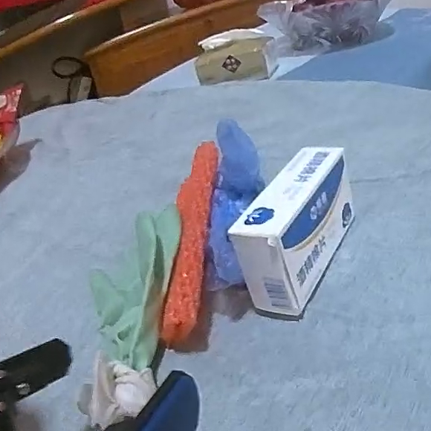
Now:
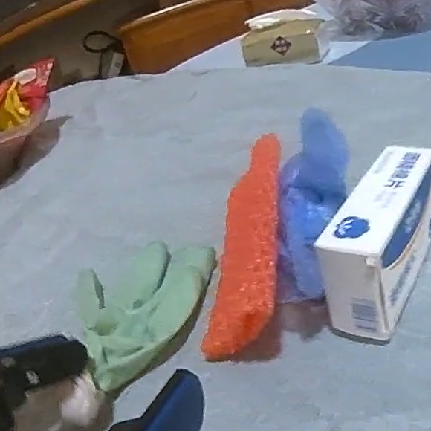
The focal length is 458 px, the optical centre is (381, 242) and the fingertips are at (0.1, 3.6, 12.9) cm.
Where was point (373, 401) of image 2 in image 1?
[287, 367]
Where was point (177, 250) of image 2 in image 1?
[136, 254]
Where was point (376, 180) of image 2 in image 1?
[287, 177]
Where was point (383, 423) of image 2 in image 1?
[295, 385]
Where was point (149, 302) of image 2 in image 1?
[112, 301]
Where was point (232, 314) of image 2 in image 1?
[175, 304]
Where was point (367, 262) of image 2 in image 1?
[268, 243]
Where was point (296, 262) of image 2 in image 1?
[218, 252]
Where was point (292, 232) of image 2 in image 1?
[217, 227]
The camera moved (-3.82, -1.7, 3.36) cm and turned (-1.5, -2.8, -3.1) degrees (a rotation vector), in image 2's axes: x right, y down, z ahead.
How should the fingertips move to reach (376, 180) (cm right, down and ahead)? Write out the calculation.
Match in image 1: (287, 177)
Lens distortion: small
With the camera's turn undone = (287, 177) rotated by (1.5, 2.8, 3.1) degrees = (314, 161)
Parallax in x = 314 - 376 = -62 px
Pixels from centre = 314 - 381 = -67 px
Depth = (focal length * move right - pixels from centre * move ahead) / parallax = (458 * (-3.82) - (-67) * 3.36) / (-62) = (-1749.56 - (-225.12)) / (-62) = -1524.44 / (-62) = 24.6 cm
Right of the camera = (x - centre x) * depth / focal length = (376 - 381) * 24.6 / 458 = -0.3 cm
Down from the camera = (y - centre y) * depth / focal length = (180 - 242) * 24.6 / 458 = -3.3 cm
Offset = (right, down, depth) - fingertips = (-0.3, -3.3, 24.6) - (0.1, 3.6, 12.9) = (-0.4, -6.9, 11.7) cm
Between the fingers? no
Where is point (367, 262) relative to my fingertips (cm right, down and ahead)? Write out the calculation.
Match in image 1: (268, 243)
Lens distortion: small
With the camera's turn undone = (268, 243) rotated by (1.5, 2.8, 3.1) degrees = (292, 226)
Parallax in x = 292 - 367 = -75 px
Pixels from centre = 292 - 381 = -89 px
Depth = (focal length * move right - pixels from centre * move ahead) / parallax = (458 * (-3.82) - (-89) * 3.36) / (-75) = (-1749.56 - (-299.04)) / (-75) = -1450.52 / (-75) = 19.3 cm
Right of the camera = (x - centre x) * depth / focal length = (367 - 381) * 19.3 / 458 = -0.6 cm
Down from the camera = (y - centre y) * depth / focal length = (262 - 242) * 19.3 / 458 = 0.8 cm
Offset = (right, down, depth) - fingertips = (-0.6, 0.8, 19.3) - (0.1, 3.6, 12.9) = (-0.7, -2.8, 6.4) cm
Between the fingers? no
